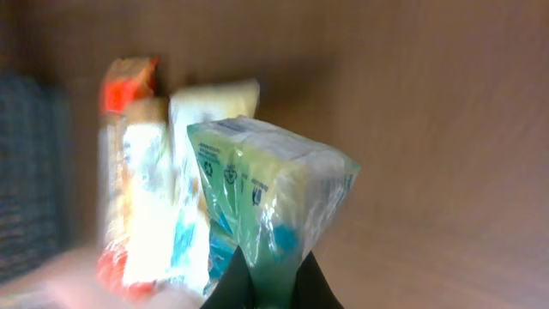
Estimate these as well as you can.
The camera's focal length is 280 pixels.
Is the spot at pixel (33, 158) set back farther from the camera than the spot at pixel (105, 71)? Return JSON.
Answer:
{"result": true}
Is the spot at pixel (52, 17) set back farther from the camera than the spot at pixel (140, 94)? Return JSON.
Answer:
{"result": true}
Is the spot at pixel (377, 53) set back farther from the camera than the spot at pixel (28, 92)? Return JSON.
Answer:
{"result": false}
distance from the spot at pixel (377, 53) to the spot at pixel (52, 17)? [inches] Return JSON.
Answer:
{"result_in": 24.0}
What distance is the spot at pixel (257, 277) from the camera at? [inches] Return JSON.
Answer:
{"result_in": 2.8}
how far apart the spot at pixel (257, 277) and the spot at pixel (140, 94)
[inches] Return JSON.
Answer:
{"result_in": 12.6}
